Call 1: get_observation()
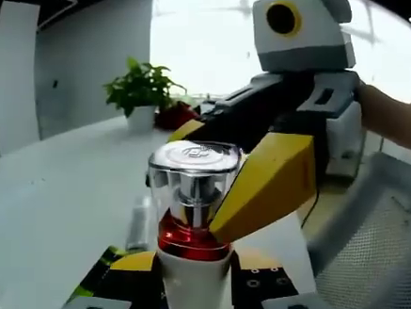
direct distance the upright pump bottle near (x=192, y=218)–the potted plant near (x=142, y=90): 34 in.
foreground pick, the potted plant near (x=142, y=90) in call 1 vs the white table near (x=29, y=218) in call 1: The white table.
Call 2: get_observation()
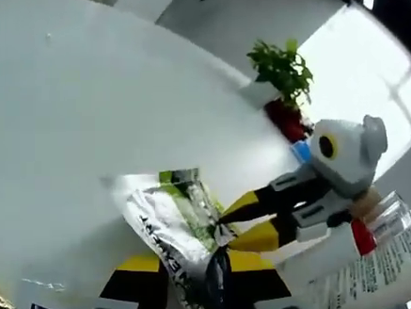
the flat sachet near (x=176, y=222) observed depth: 5 in.
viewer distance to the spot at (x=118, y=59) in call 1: 83 in.
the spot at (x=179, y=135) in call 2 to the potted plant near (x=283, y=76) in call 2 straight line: 27 in.
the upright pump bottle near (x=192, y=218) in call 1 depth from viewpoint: 3 in.
